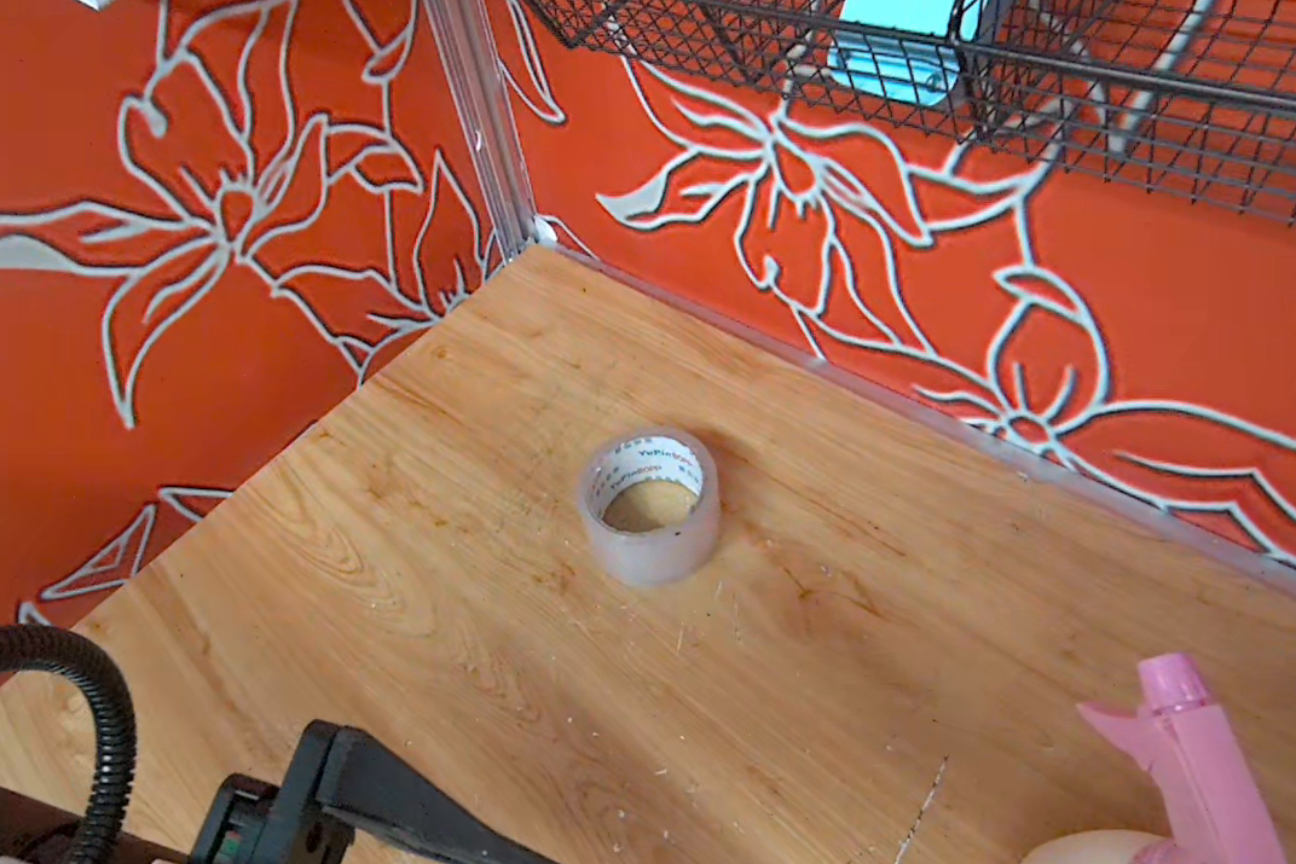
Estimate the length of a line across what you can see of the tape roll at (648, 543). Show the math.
Real size ≈ 10.2 cm
Edge pixels: (633, 434), (670, 581)
Apparent size = √((670 - 633)² + (581 - 434)²) = 152 px
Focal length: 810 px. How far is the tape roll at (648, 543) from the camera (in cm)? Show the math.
Depth = focal length × real size / apparent size = 810 × 10.2 / 152 = 54.4 cm
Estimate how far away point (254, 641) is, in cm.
59.1
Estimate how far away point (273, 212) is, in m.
0.666
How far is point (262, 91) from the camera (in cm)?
61.6
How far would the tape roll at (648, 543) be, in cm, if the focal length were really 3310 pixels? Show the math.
Depth = focal length × real size / apparent size = 3310 × 10.2 / 152 = 222.1 cm
